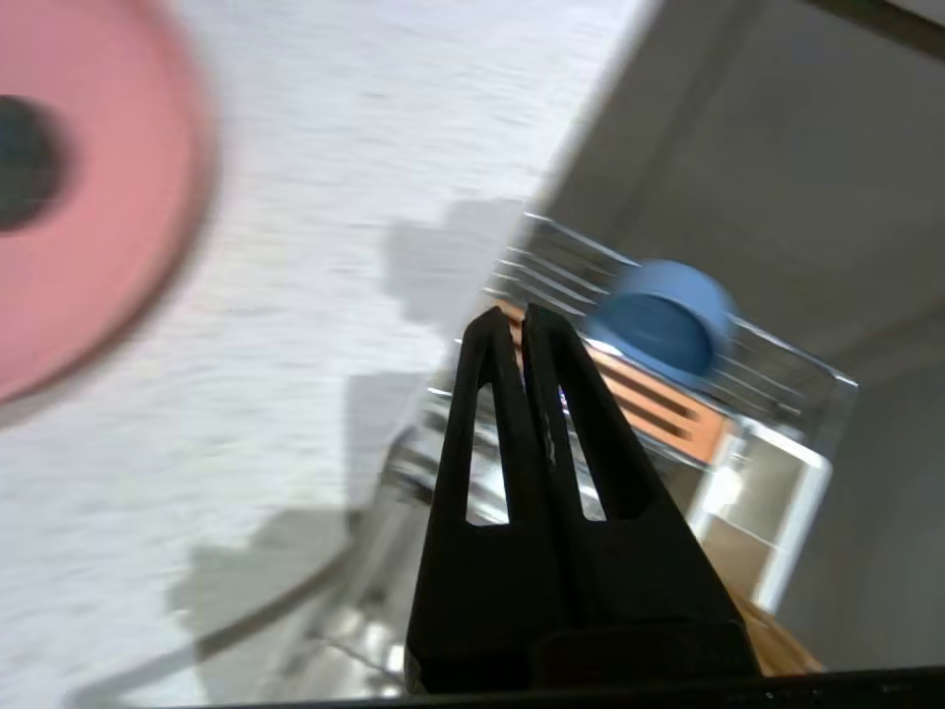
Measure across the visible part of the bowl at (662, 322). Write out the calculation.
Physical size ~ 8.8 cm
Opposite edges: (641, 364), (692, 267)
Size in the image = sqrt((692 - 641)**2 + (364 - 267)**2) = 110 px
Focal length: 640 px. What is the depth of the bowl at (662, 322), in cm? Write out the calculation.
Depth = focal length * physical size / size in the image = 640 * 8.8 / 110 = 51.2 cm
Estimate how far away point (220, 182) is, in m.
0.256
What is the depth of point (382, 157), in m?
0.260
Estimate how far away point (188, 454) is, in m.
0.225
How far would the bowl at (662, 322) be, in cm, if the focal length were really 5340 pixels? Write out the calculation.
Depth = focal length * physical size / size in the image = 5340 * 8.8 / 110 = 427.2 cm
